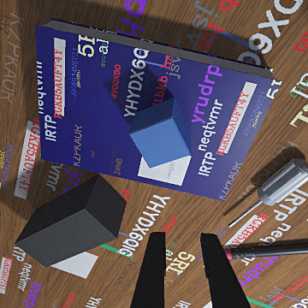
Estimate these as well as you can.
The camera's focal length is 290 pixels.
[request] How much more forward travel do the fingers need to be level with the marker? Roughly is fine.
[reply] around 14 centimetres
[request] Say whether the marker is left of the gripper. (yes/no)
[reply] no
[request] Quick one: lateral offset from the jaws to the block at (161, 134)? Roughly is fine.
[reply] left: 1 centimetre
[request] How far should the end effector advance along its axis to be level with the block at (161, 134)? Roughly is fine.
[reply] around 9 centimetres
